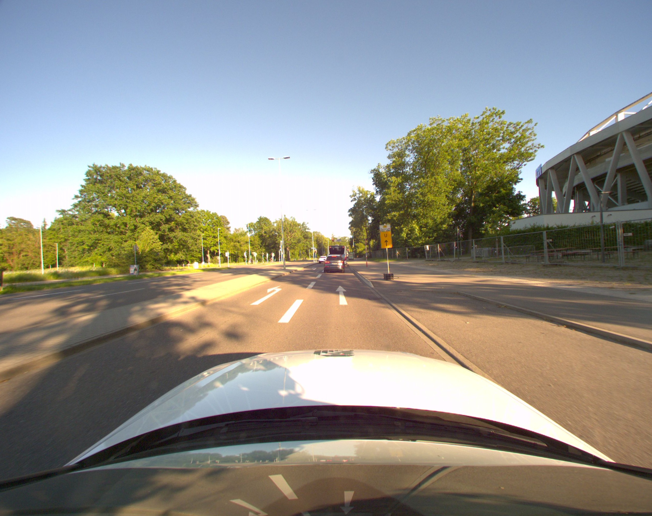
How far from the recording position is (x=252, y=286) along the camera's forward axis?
12515mm

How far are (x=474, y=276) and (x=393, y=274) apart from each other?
16.3 ft

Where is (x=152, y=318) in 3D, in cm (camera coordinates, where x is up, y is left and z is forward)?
(-144, 419, 573)

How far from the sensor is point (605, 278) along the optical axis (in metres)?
8.24

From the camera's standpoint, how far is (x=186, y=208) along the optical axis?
4731 cm

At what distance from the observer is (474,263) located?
18.9 m

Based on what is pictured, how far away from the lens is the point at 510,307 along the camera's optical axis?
590 centimetres

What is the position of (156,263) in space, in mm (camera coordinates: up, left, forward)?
(-949, 25135, 35202)

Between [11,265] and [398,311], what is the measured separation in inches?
4960

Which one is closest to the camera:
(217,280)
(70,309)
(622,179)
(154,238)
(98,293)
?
(70,309)

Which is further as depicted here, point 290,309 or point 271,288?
point 271,288

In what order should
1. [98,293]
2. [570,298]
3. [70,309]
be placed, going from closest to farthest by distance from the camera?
[570,298], [70,309], [98,293]

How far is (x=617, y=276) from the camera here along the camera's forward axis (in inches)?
331

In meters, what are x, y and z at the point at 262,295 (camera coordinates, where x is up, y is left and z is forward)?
(-1.52, 2.72, 9.71)

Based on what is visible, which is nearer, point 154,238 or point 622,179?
point 154,238

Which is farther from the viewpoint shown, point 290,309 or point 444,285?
point 444,285

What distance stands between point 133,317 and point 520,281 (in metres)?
12.4

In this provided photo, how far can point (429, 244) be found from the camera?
124 feet

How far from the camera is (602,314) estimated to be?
457 centimetres

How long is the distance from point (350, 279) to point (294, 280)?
3.59 m

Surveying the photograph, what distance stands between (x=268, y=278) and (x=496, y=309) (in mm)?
12847

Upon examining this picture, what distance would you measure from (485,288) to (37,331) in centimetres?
1175

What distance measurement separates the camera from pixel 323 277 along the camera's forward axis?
17.6 m
